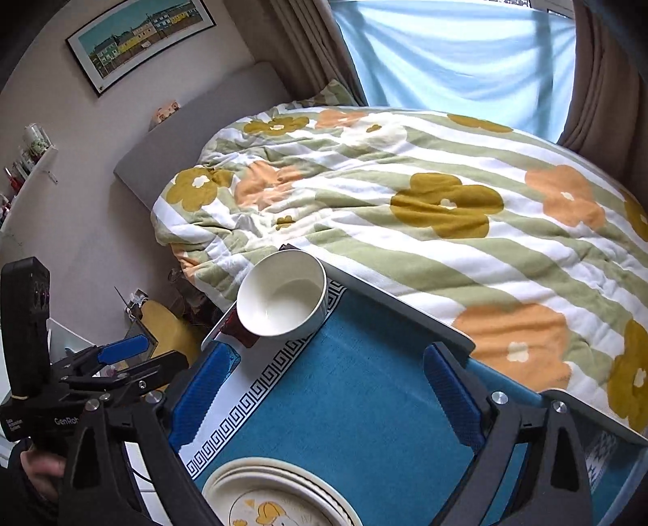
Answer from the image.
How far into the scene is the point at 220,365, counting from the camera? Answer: 10.4 centimeters
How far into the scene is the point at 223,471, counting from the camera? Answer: 19.3 centimeters
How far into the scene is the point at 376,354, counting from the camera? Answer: 26.1 centimeters
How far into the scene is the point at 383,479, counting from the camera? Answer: 18.3 centimeters
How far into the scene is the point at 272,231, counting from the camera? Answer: 72.5 centimeters
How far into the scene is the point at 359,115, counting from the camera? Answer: 93.6 centimeters
